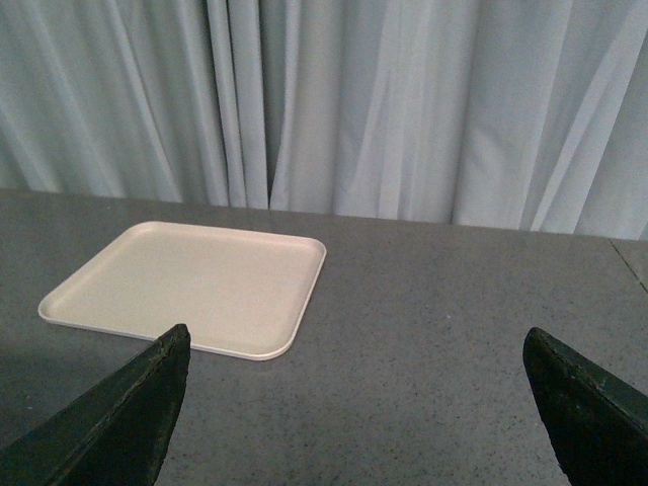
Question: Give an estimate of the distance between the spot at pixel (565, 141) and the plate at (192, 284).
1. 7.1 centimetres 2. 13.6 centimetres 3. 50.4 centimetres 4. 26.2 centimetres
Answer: 3.

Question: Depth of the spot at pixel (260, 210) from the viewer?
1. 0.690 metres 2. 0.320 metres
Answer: 1.

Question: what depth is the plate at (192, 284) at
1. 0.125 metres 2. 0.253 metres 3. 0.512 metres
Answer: 3.

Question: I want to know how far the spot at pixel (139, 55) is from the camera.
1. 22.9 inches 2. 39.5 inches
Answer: 1.

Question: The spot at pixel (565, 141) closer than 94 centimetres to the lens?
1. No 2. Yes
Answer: 2.

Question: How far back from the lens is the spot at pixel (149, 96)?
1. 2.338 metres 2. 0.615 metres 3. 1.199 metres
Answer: 2.

